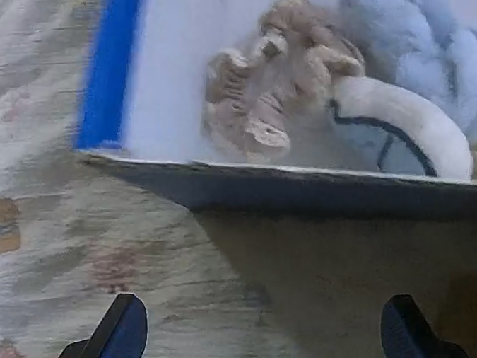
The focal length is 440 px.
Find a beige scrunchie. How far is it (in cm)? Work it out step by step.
Pixel: (294, 59)
Edges: (214, 142), (331, 20)
Apparent size = sqrt((331 - 214)^2 + (142 - 20)^2) = 169 px
Physical size: about 7.2 cm
Depth = focal length * physical size / apparent size = 440 * 7.2 / 169 = 18.7 cm
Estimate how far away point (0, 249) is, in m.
0.179
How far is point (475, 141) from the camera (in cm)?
14.9
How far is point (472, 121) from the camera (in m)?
0.143
